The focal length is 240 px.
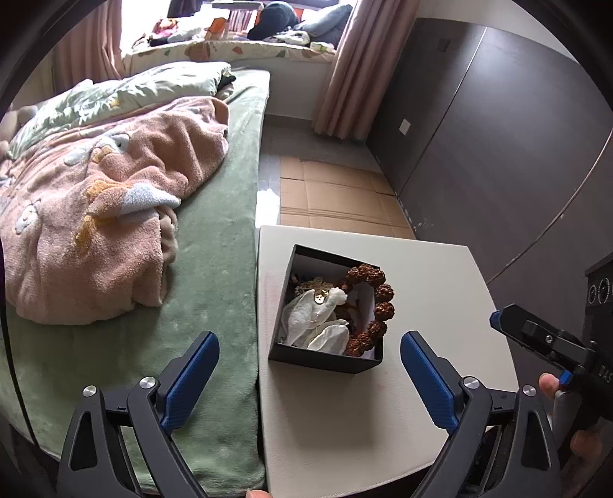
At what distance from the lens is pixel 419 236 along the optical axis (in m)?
1.085

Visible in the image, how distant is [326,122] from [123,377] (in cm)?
166.3

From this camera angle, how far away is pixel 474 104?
63.0cm

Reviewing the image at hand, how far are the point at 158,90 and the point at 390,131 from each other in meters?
1.357

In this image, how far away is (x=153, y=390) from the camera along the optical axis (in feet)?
0.208

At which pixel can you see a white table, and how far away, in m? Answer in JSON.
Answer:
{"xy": [422, 307], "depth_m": 0.322}

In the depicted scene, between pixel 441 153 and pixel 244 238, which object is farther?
pixel 441 153

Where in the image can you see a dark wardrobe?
[498, 134]

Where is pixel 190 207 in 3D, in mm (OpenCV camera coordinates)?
(-183, -92, 325)

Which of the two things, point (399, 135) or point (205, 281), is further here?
point (399, 135)

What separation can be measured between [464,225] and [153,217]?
99.8 centimetres

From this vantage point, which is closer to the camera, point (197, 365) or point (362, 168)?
point (197, 365)

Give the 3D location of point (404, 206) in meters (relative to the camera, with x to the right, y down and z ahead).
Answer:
(0.535, -0.334, 1.205)

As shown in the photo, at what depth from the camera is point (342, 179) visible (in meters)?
1.258

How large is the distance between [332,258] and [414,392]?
0.647ft

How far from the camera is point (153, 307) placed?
8.98 inches

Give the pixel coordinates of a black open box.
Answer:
[286, 337]

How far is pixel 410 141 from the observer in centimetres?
111.0

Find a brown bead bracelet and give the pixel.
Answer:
(377, 303)

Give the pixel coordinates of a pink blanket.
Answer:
(96, 215)

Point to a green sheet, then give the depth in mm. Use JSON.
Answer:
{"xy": [215, 268], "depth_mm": 279}

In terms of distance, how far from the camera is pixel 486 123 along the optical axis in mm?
600

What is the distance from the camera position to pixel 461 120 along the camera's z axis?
0.728 m
